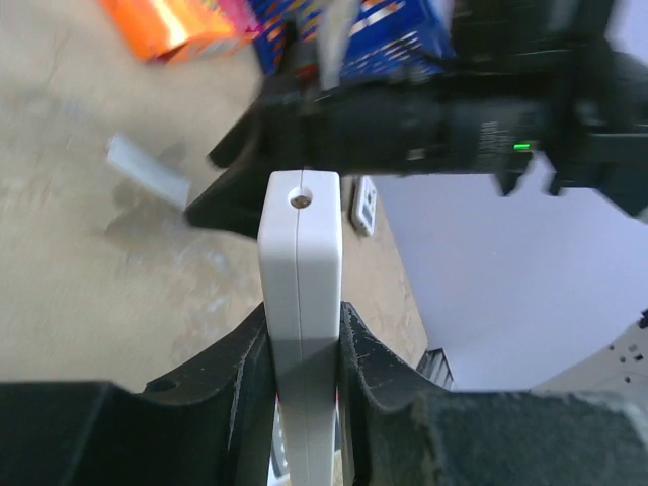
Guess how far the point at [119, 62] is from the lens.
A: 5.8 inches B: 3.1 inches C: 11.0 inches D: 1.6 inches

C

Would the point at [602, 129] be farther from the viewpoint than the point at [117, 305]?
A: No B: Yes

A

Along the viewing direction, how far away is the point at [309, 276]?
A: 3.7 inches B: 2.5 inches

A

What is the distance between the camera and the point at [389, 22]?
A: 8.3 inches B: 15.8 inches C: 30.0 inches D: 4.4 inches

B

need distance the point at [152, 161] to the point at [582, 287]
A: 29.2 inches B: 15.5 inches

A

